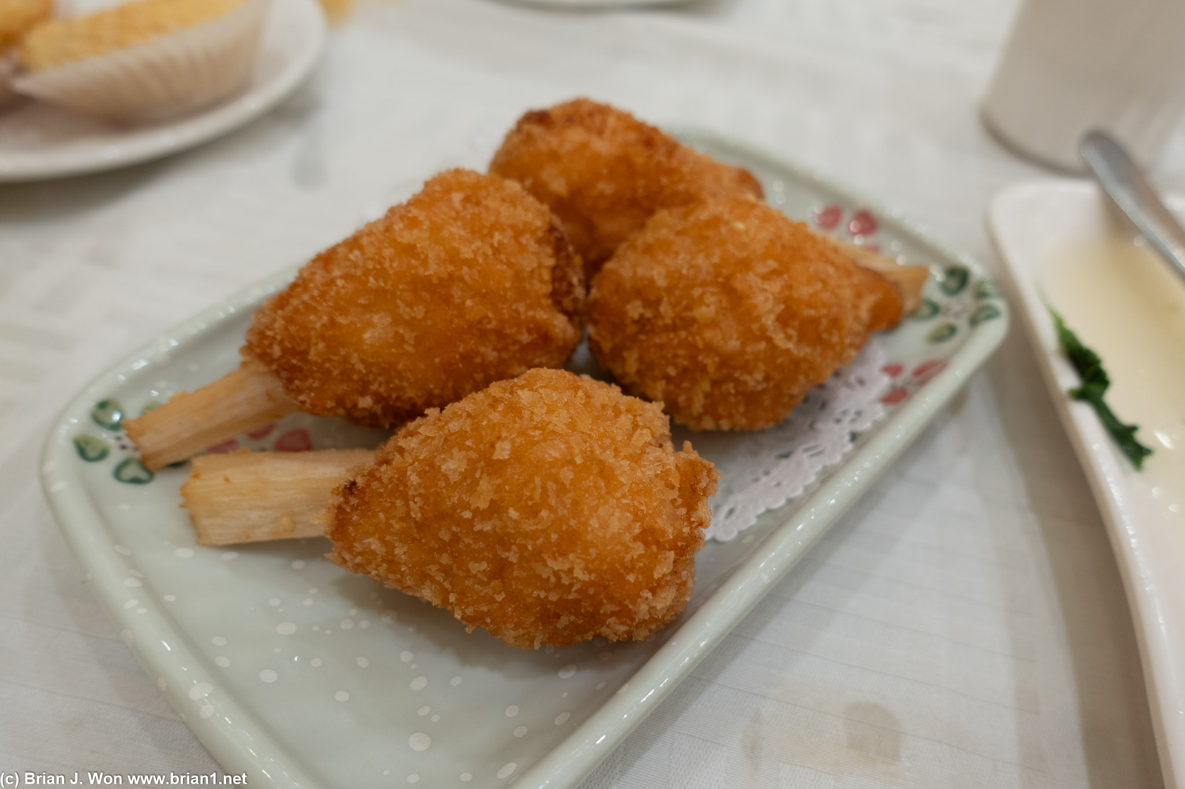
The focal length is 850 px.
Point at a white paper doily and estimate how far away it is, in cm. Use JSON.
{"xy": [789, 444], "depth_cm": 15.9}
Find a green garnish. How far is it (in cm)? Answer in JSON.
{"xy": [1097, 391], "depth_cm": 15.4}
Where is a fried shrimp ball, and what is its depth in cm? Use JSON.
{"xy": [532, 511], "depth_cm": 11.9}
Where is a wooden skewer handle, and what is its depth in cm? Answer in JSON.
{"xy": [264, 492], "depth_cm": 13.4}
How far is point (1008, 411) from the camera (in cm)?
17.5
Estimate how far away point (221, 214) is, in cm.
21.7
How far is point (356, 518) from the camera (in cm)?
12.7
